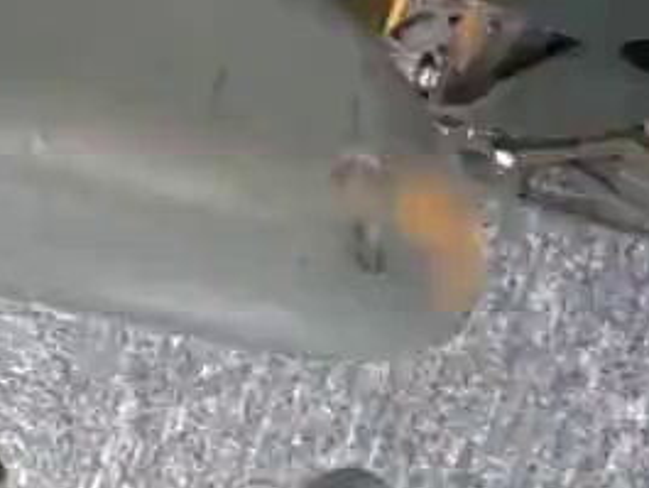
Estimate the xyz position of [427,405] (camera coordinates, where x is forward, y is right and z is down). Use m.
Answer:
(0.653, 0.057, 0.096)

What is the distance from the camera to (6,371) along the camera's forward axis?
2.511 feet

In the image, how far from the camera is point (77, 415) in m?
0.74

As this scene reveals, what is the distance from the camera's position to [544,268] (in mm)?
634

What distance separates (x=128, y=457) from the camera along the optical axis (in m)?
0.72

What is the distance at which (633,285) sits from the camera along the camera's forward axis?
24.28 inches

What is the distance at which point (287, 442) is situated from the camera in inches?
26.94

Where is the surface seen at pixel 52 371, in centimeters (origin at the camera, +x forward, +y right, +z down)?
(75.2, -19.9, 9.3)

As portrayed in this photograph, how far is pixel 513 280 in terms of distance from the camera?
640mm

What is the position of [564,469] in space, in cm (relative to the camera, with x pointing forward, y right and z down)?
(62.2, 12.8, 12.5)

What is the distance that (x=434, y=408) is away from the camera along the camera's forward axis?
652mm

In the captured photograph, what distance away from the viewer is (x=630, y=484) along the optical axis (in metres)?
0.61
